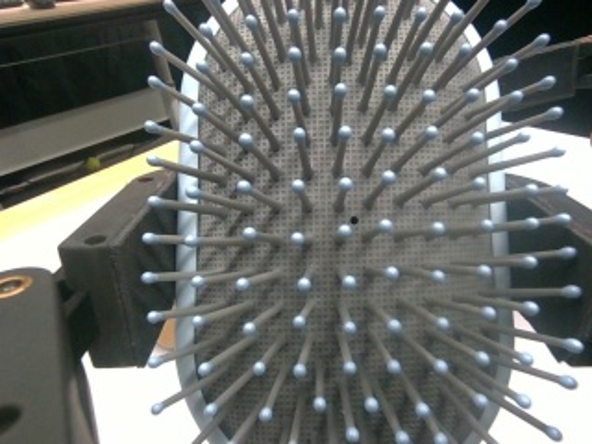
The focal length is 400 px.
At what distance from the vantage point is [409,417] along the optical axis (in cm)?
8.2

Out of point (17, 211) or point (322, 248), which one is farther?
point (17, 211)

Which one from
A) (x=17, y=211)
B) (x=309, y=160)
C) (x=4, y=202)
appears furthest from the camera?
(x=4, y=202)

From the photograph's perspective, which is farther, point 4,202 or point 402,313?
point 4,202

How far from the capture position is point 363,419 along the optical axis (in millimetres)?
80

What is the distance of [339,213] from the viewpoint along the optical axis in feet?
0.287

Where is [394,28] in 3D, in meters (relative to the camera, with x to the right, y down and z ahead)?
(0.021, -0.041, 0.084)

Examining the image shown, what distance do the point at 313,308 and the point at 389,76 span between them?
0.176ft

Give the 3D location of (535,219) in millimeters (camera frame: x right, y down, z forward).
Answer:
(47, -1, 76)

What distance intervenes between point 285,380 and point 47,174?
7.146 ft

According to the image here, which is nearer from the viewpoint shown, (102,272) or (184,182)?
(102,272)

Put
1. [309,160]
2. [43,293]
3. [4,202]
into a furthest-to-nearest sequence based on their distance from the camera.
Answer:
[4,202], [309,160], [43,293]

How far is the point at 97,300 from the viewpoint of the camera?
75 millimetres

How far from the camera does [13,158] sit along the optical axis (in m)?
1.499

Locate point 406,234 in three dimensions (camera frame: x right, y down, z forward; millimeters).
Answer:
(23, 3, 84)

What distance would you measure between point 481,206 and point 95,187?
0.438 m

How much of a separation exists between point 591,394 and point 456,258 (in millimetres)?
176

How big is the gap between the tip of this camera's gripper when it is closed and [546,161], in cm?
36.6

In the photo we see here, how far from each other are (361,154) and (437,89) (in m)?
0.023

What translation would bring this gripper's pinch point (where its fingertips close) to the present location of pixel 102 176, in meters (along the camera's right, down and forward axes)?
(-0.228, -0.047, 0.357)

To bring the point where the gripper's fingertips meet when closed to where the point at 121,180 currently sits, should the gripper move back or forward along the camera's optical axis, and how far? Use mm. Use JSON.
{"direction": "forward", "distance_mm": 344}

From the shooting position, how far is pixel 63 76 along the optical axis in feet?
5.140

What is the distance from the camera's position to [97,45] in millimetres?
1606

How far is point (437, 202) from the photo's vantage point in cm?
8.6

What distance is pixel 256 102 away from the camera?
91 millimetres

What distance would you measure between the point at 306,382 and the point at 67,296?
48 mm

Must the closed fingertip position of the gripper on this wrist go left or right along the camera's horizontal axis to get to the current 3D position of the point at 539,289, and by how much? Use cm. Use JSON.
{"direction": "right", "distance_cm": 3.8}
